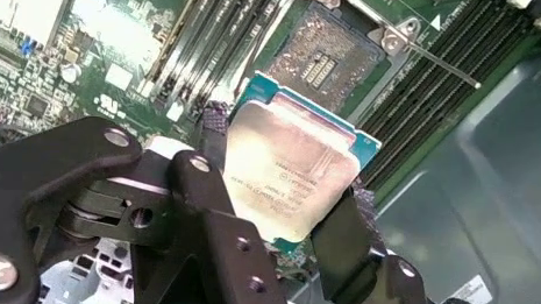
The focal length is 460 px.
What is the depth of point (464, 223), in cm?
23.6
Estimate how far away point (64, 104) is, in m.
0.284
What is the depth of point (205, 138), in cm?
12.9
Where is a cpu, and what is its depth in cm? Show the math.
Location: (298, 155)
Endpoints: (227, 131), (338, 200)
Size in the image = sqrt((338 - 227)^2 + (200 - 131)^2) = 131 px
Real size ≈ 4.2 cm
Distance = focal length * real size / size in the image = 460 * 4.2 / 131 = 14.7 cm
